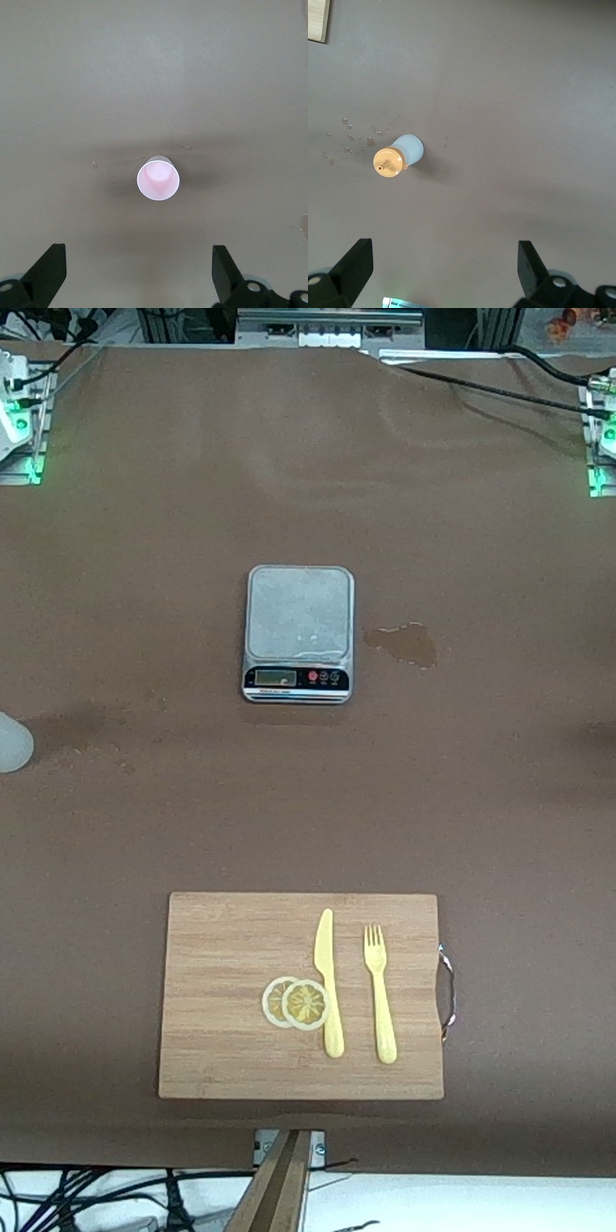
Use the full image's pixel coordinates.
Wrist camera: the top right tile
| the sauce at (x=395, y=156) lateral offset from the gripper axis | 0.11 m left |
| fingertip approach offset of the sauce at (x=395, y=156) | 0.28 m |
